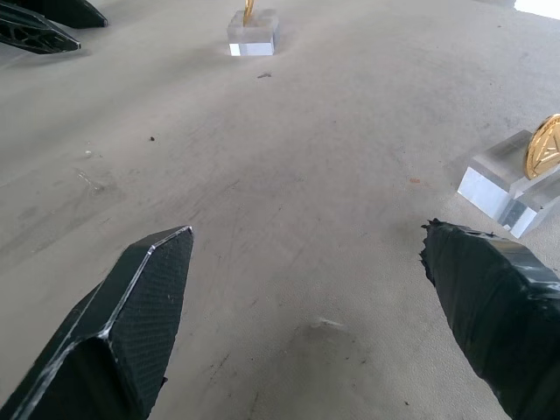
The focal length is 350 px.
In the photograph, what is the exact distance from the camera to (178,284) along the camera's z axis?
3.42 inches

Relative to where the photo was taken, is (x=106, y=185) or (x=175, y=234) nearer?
(x=175, y=234)

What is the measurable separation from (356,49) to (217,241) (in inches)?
6.65

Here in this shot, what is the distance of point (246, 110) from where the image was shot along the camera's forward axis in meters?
0.199

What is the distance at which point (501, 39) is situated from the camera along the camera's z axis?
220 millimetres

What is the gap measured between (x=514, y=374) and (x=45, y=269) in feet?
0.529

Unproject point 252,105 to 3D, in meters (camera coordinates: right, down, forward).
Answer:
(-0.012, -0.061, 0.201)

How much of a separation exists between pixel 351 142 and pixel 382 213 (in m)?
0.047

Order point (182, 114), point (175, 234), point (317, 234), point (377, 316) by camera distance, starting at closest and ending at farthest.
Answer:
point (175, 234)
point (377, 316)
point (317, 234)
point (182, 114)

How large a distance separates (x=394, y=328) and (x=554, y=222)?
81 millimetres

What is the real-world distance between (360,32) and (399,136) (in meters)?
0.115

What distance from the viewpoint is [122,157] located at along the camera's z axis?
0.605 ft

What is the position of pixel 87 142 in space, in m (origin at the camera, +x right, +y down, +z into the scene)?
(-0.105, -0.039, 0.196)

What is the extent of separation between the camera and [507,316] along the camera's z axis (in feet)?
0.215

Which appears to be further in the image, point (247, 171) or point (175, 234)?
point (247, 171)

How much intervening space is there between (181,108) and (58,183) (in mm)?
79

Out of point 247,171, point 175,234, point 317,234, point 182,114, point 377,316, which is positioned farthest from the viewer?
point 182,114

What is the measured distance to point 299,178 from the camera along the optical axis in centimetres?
16.1

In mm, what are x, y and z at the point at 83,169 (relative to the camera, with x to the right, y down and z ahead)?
(-100, -22, 182)

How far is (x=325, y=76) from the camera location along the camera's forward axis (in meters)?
0.213

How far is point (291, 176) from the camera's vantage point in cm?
16.2

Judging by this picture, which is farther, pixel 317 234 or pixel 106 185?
pixel 106 185

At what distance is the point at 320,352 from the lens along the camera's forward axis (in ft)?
0.362
